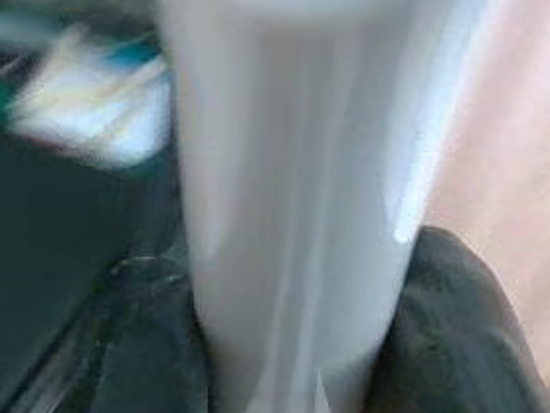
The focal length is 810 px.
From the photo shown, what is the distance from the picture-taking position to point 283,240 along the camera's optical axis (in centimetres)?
6.6

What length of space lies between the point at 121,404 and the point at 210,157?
0.072 ft

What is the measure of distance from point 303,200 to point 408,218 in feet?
0.034

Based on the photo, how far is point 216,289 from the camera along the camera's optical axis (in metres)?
0.074

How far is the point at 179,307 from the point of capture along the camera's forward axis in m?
0.079

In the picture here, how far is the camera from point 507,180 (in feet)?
2.606

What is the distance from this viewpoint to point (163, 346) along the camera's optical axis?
0.073m

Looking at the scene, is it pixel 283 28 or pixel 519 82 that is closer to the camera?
pixel 283 28

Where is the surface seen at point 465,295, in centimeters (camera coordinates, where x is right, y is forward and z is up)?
(1.9, 8.0, -0.9)

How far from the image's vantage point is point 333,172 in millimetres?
62

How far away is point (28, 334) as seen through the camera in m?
0.512

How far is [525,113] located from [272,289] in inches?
28.23

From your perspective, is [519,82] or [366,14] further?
[519,82]

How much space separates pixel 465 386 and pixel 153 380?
0.027 m

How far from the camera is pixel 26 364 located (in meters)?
0.496

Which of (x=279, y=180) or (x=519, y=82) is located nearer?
(x=279, y=180)

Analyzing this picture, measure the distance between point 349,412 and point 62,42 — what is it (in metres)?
1.030

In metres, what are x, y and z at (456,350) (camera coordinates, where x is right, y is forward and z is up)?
(0.016, 0.072, -0.013)

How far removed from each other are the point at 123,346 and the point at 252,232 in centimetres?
1.7

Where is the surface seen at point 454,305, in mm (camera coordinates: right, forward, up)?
(17, 78, -10)

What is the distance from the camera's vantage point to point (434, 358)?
72 millimetres
